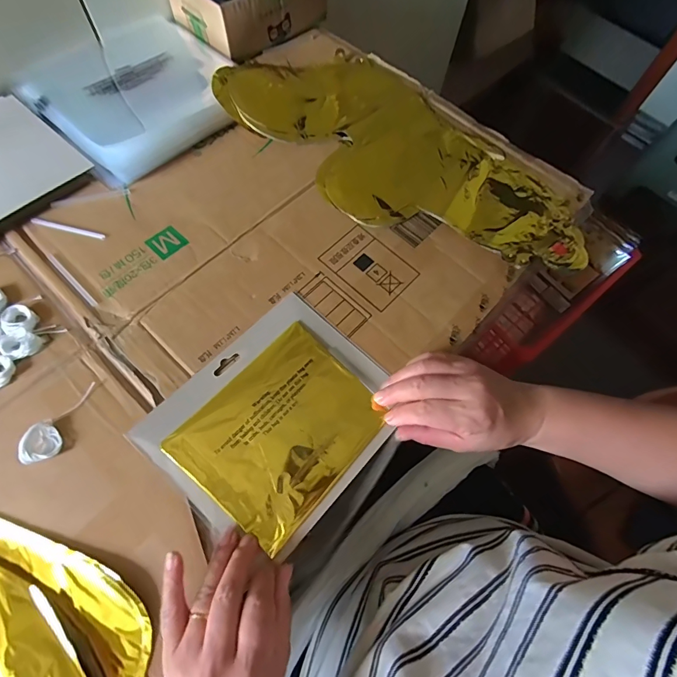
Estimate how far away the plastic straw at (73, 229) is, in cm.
41.8
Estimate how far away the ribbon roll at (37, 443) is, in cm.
32.3
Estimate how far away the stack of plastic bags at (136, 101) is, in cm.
50.9
